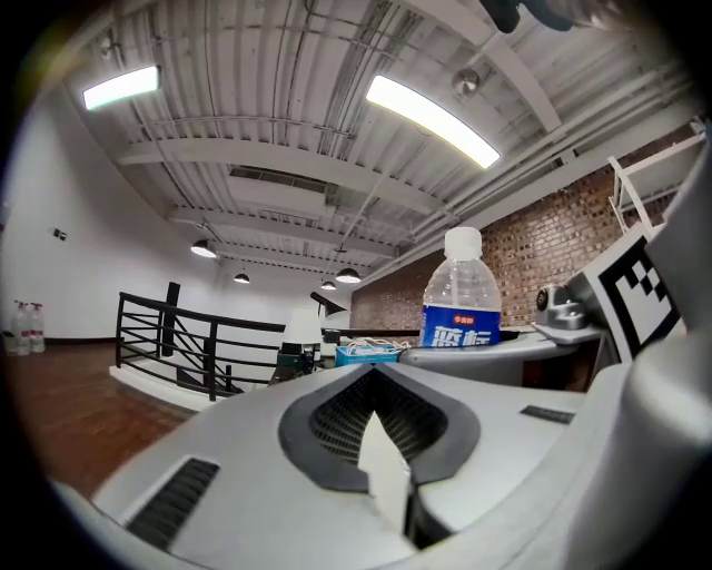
- Distance of pixel (298, 249) from the lens?
- 13.9 ft
- How far do you reckon pixel (423, 185) is from pixel (330, 288)?
- 12.2 ft
- For pixel (415, 323) and pixel (229, 321), whose distance to the camera is larger?
- Pixel (415, 323)
- Along the viewing direction, how far away is pixel (306, 291)?
- 16.7 ft
- Camera distance of pixel (330, 288)?
- 16.1 ft
- So how far away from us is pixel (423, 185) in this picture?
- 6.7 ft
- Estimate the camera's range to pixel (332, 288).
- 16.1 ft
